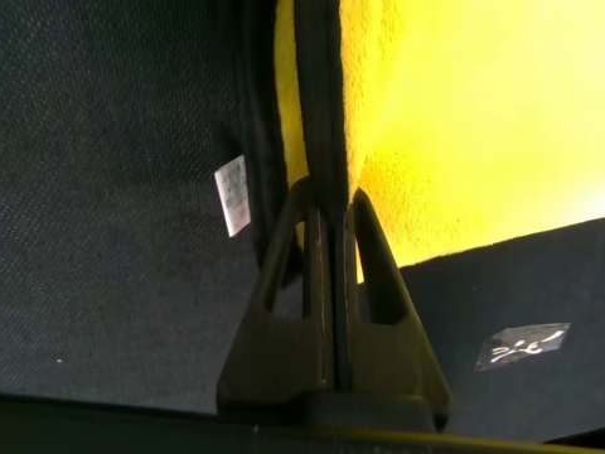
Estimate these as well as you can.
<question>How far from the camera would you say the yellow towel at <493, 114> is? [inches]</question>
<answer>6.3 in</answer>
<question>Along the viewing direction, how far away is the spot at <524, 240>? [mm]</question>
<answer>203 mm</answer>
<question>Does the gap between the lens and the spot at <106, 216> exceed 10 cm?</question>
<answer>Yes</answer>
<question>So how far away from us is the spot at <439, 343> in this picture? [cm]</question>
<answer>22.8 cm</answer>
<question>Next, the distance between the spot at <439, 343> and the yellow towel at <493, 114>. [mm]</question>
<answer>127 mm</answer>
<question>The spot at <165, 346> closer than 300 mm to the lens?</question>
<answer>Yes</answer>
